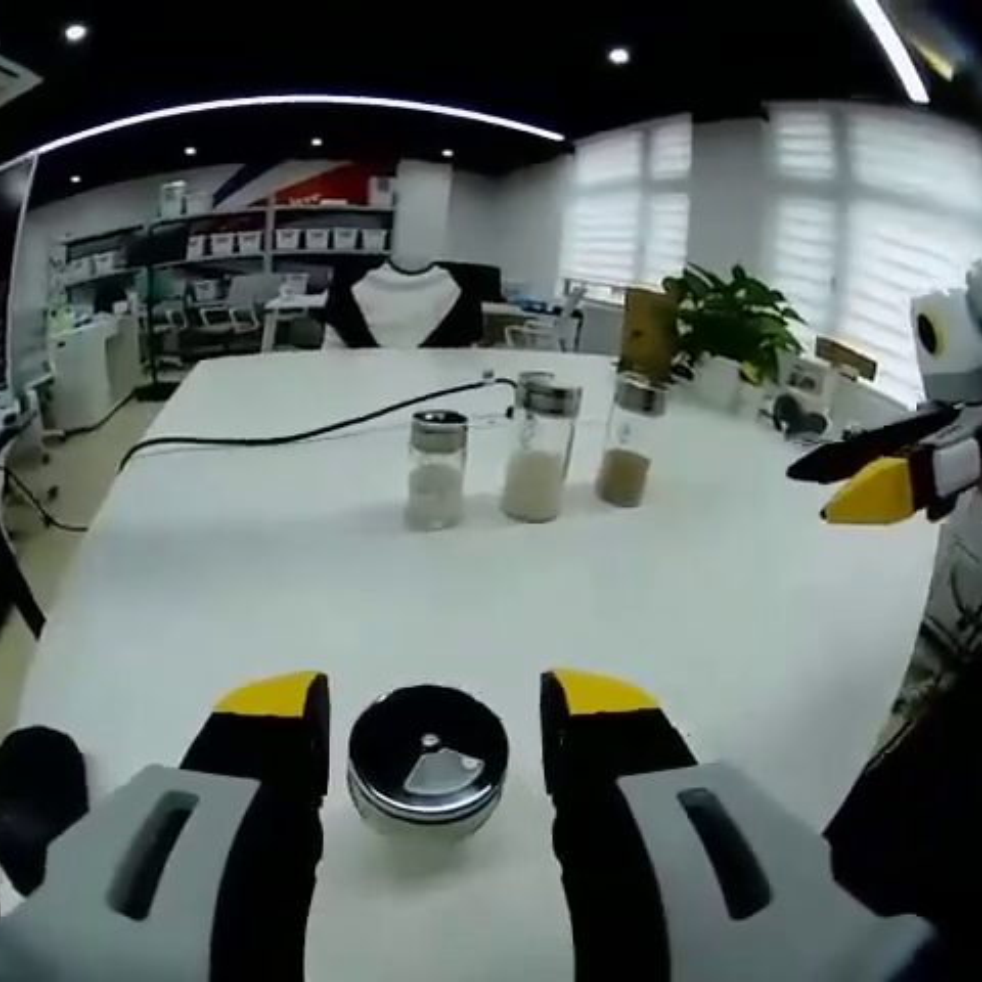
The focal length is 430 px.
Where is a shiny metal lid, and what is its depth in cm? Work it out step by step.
Pixel: (436, 428)
Edge pixels: (412, 431), (467, 431)
Span in pixels = 467 - 412 = 55 px
Physical span ≈ 4.2 cm
Depth = focal length · physical span / span in pixels = 430 · 4.2 / 55 = 32.8 cm
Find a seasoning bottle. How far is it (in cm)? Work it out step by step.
Pixel: (545, 410)
Edge pixels: (514, 446), (567, 454)
Span in pixels = √((567 - 514)² + (454 - 446)²) = 54 px
Physical span ≈ 4.5 cm
Depth = focal length · physical span / span in pixels = 430 · 4.5 / 54 = 35.8 cm
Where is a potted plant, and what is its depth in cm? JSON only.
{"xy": [733, 322], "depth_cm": 77.4}
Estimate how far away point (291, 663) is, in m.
0.219
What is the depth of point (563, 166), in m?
3.380
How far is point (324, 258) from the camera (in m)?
4.179
